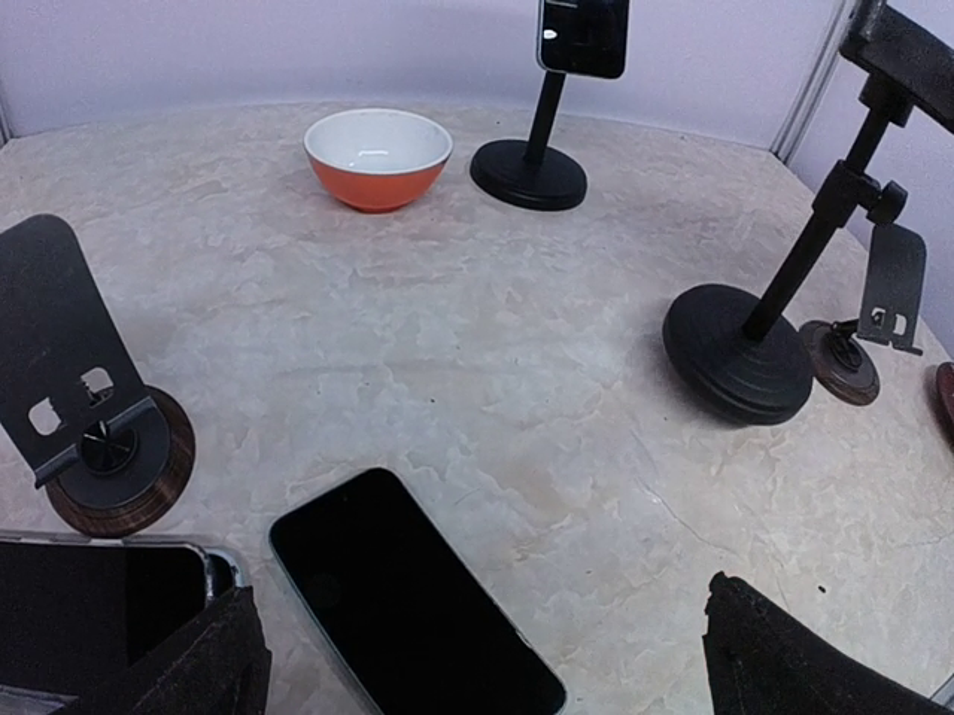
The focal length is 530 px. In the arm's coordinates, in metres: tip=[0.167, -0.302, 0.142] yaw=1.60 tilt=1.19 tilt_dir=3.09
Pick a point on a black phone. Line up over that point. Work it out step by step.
Black phone: at (412, 624)
Going straight down, the gripper lands at: (426, 684)
Gap right in the image: about -0.007 m
Gap up in the image: about 0.026 m
Image right, in the arm's axes = (cos(yaw), sin(yaw)) = (cos(1.60), sin(1.60)) = (-0.029, 1.000)
Image up, in the arm's axes = (-sin(yaw), cos(yaw)) = (-1.000, -0.029)
Move = gap right * image right + gap up * image up = -0.007 * (-0.029, 1.000) + 0.026 * (-1.000, -0.029) = (-0.026, -0.008) m
Goal = tip + move = (0.167, -0.302) + (-0.026, -0.008) = (0.141, -0.310) m
Distance to move = sqrt((-0.026)^2 + (-0.008)^2) = 0.027 m
Lined up already (within 0.02 m)? 0.027 >= 0.02, so no
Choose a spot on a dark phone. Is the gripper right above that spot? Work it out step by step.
Dark phone: at (84, 609)
Going straight down, the gripper lands at: (426, 684)
Gap right in the image: about -0.153 m
Gap up in the image: about 0.005 m
Image right, in the arm's axes = (cos(yaw), sin(yaw)) = (cos(1.60), sin(1.60)) = (-0.029, 1.000)
Image up, in the arm's axes = (-sin(yaw), cos(yaw)) = (-1.000, -0.029)
Move = gap right * image right + gap up * image up = -0.153 * (-0.029, 1.000) + 0.005 * (-1.000, -0.029) = (-0.001, -0.153) m
Goal = tip + move = (0.167, -0.302) + (-0.001, -0.153) = (0.166, -0.455) m
Distance to move = sqrt((-0.001)^2 + (-0.153)^2) = 0.153 m
Lined up (within 0.02 m)? 0.153 >= 0.02, so no
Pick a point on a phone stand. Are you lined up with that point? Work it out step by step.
Phone stand: at (75, 361)
Going straight down, the gripper lands at: (426, 684)
Gap right in the image: about -0.161 m
Gap up in the image: about 0.093 m
Image right, in the arm's axes = (cos(yaw), sin(yaw)) = (cos(1.60), sin(1.60)) = (-0.029, 1.000)
Image up, in the arm's axes = (-sin(yaw), cos(yaw)) = (-1.000, -0.029)
Move = gap right * image right + gap up * image up = -0.161 * (-0.029, 1.000) + 0.093 * (-1.000, -0.029) = (-0.088, -0.164) m
Goal = tip + move = (0.167, -0.302) + (-0.088, -0.164) = (0.079, -0.466) m
Distance to move = sqrt((-0.088)^2 + (-0.164)^2) = 0.186 m
Lined up (within 0.02 m)? 0.186 >= 0.02, so no
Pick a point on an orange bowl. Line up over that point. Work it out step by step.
Orange bowl: at (409, 145)
Going straight down, the gripper lands at: (426, 684)
Gap right in the image: about -0.038 m
Gap up in the image: about 0.394 m
Image right, in the arm's axes = (cos(yaw), sin(yaw)) = (cos(1.60), sin(1.60)) = (-0.029, 1.000)
Image up, in the arm's axes = (-sin(yaw), cos(yaw)) = (-1.000, -0.029)
Move = gap right * image right + gap up * image up = -0.038 * (-0.029, 1.000) + 0.394 * (-1.000, -0.029) = (-0.393, -0.049) m
Goal = tip + move = (0.167, -0.302) + (-0.393, -0.049) = (-0.226, -0.351) m
Distance to move = sqrt((-0.393)^2 + (-0.049)^2) = 0.396 m
Lined up already (within 0.02 m)? 0.396 >= 0.02, so no
